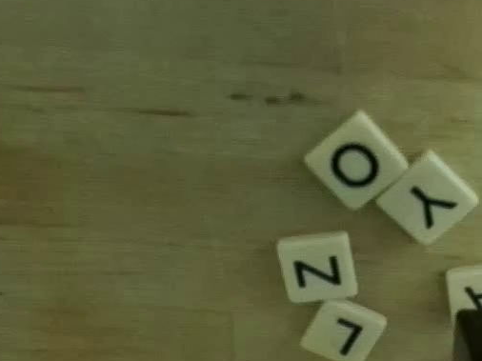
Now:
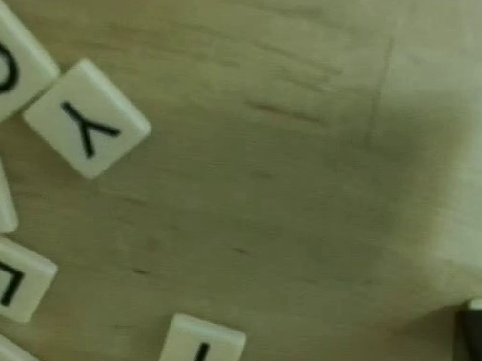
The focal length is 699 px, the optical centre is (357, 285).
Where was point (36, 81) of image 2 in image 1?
[391, 173]
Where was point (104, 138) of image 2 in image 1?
[442, 211]
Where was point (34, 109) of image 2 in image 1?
[386, 195]
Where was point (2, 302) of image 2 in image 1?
[341, 352]
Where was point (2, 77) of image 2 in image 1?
[365, 174]
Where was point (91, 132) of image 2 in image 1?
[432, 208]
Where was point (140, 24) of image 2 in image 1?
[474, 116]
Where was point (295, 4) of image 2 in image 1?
out of view
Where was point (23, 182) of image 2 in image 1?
[364, 253]
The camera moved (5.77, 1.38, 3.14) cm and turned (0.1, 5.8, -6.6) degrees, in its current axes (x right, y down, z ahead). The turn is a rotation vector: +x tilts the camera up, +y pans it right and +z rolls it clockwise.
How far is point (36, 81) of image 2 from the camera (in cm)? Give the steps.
In image 1: (391, 173)
Lens distortion: small
Without the rotation = (391, 173) rotated by (-0.1, -5.8, 6.6) degrees = (333, 175)
Shift in x = 333 − 36 = 297 px
Pixels from centre = 333 − 357 = -24 px
Depth = (focal length × move right − pixels from centre × move ahead) ÷ shift = (699 × 5.77 − (-24) × 3.14) ÷ 297 = (4033.23 − (-75.36)) ÷ 297 = 4108.59 ÷ 297 = 13.8 cm
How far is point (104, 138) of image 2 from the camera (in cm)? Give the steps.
In image 1: (442, 211)
Lens distortion: small
Without the rotation = (442, 211) rotated by (-0.1, -5.8, 6.6) degrees = (379, 219)
Shift in x = 379 − 104 = 275 px
Pixels from centre = 379 − 357 = 22 px
Depth = (focal length × move right − pixels from centre × move ahead) ÷ shift = (699 × 5.77 − 22 × 3.14) ÷ 275 = (4033.23 − 69.08) ÷ 275 = 3964.15 ÷ 275 = 14.4 cm
